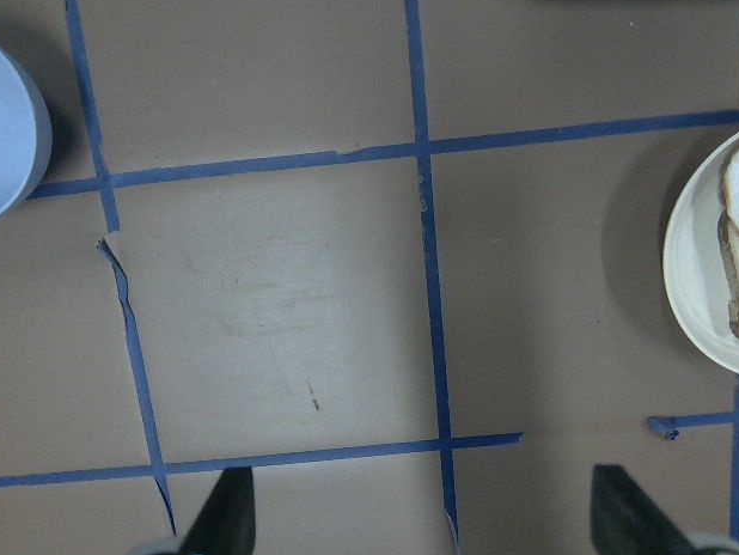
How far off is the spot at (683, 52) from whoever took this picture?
The spot at (683, 52) lies at roughly 39.7 centimeters from the camera.

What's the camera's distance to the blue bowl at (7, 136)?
The blue bowl at (7, 136) is at a depth of 41.4 centimeters.

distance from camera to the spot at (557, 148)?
Looking through the camera, the spot at (557, 148) is about 41.2 centimeters away.

